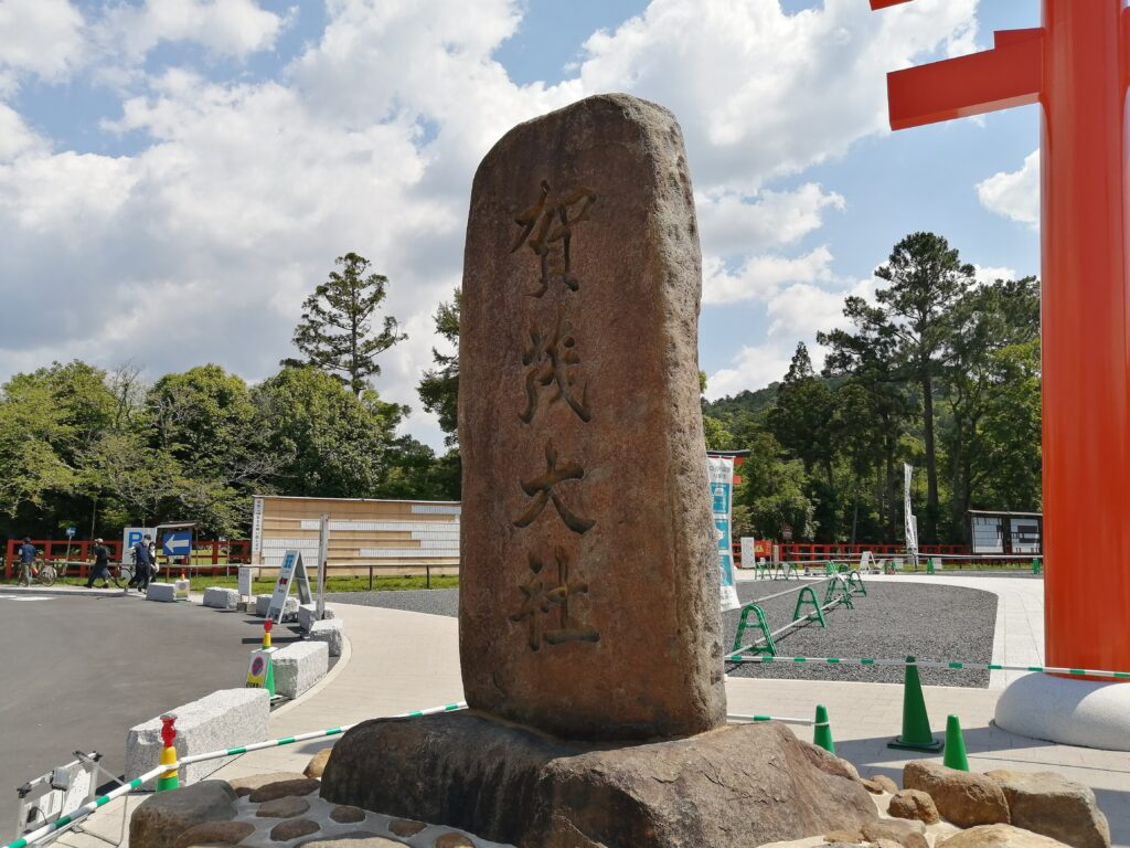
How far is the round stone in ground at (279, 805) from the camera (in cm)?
401.2
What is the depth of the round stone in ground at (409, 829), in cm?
370.1
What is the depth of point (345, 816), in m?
3.87
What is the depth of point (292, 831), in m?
3.71
